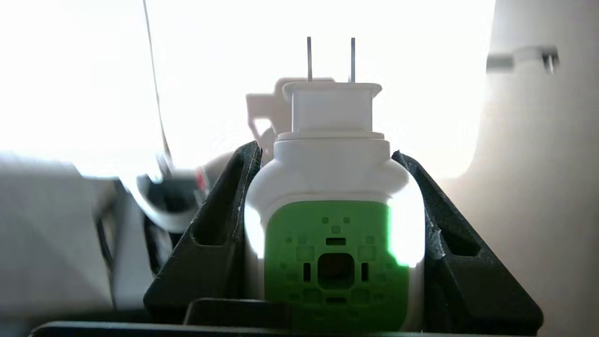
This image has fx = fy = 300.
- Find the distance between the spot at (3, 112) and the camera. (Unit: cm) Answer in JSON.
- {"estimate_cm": 21.7}
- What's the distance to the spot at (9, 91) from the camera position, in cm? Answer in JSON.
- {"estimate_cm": 21.4}
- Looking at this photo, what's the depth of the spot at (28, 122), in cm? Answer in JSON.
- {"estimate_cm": 22.4}
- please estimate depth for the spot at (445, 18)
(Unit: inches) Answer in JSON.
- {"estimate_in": 8.0}
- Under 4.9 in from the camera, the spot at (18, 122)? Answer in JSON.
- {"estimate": false}
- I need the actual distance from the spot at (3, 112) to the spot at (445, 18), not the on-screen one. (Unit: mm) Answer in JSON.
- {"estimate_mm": 321}
